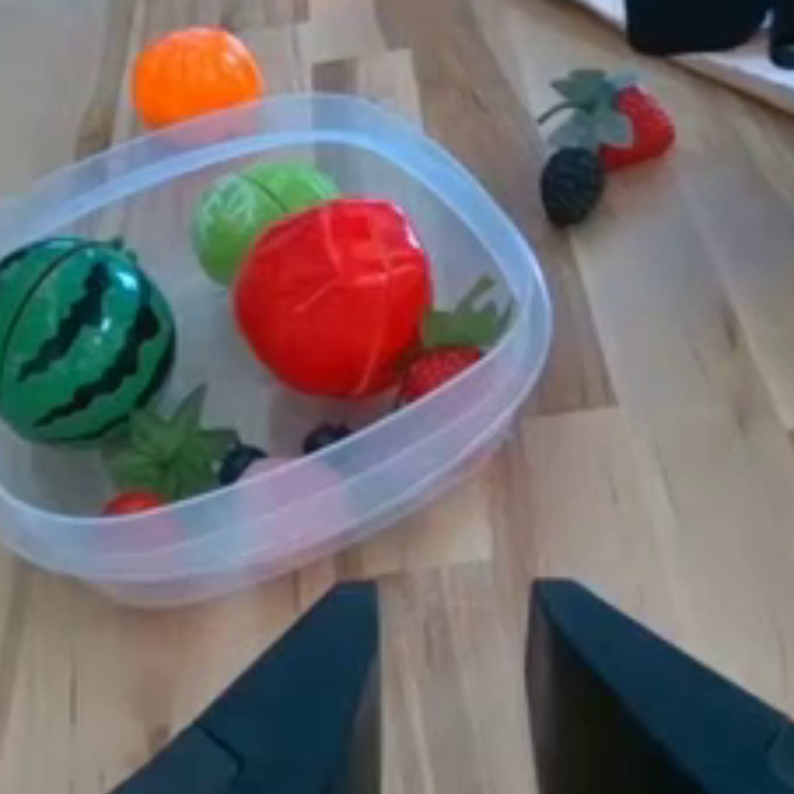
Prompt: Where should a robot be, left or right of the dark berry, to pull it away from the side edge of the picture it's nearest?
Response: left

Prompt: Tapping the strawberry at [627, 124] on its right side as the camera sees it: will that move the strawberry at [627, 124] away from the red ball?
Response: no

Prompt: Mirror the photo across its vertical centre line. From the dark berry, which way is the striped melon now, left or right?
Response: right

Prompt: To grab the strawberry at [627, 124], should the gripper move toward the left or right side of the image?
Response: right

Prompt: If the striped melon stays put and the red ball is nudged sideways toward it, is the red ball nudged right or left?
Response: left

